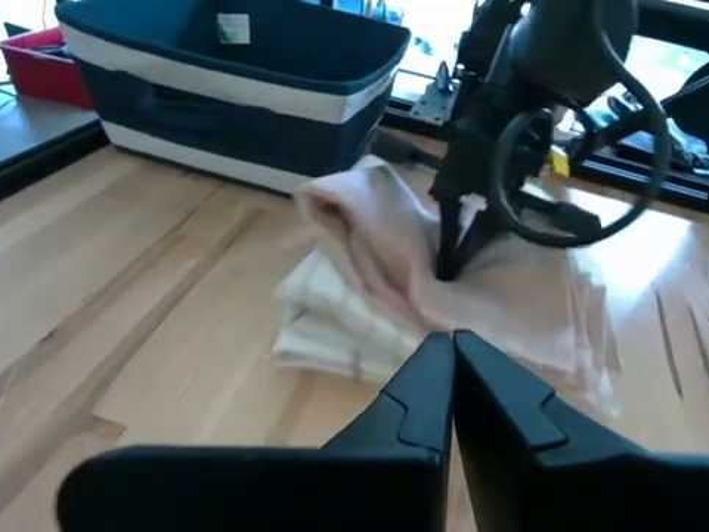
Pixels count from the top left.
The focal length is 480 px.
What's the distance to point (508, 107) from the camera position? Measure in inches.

12.6 inches.

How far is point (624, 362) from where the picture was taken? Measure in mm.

364 millimetres.

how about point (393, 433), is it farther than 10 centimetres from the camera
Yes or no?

No.

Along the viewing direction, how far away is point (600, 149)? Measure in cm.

64.8 centimetres.

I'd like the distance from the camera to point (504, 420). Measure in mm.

63 millimetres.

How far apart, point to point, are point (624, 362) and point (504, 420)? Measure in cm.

36.3 centimetres.

